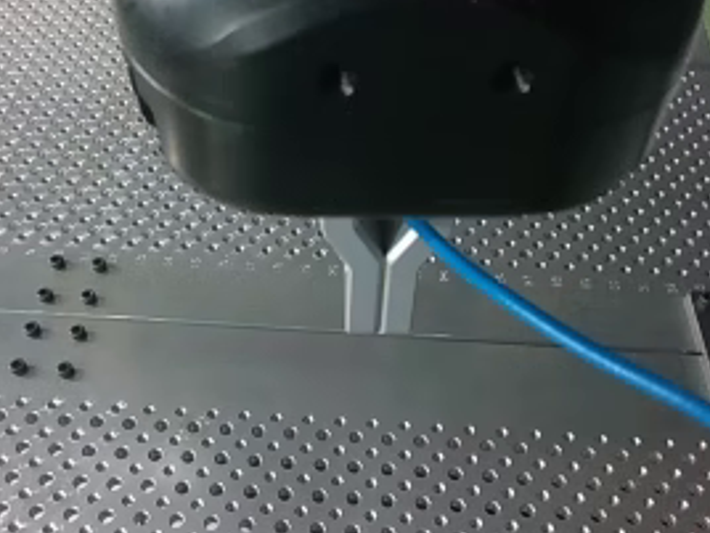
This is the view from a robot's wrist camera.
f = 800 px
Please estimate how far point (250, 319) lies from point (30, 293). I need it in cm. Digits only. 15.5
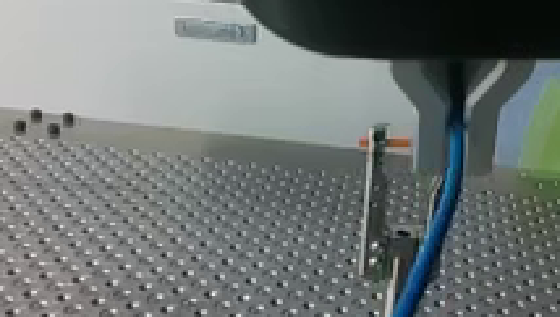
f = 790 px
Please estimate how far the clip post at pixel (370, 197) lies from point (43, 17). I need it in cm. Digits only. 103.0
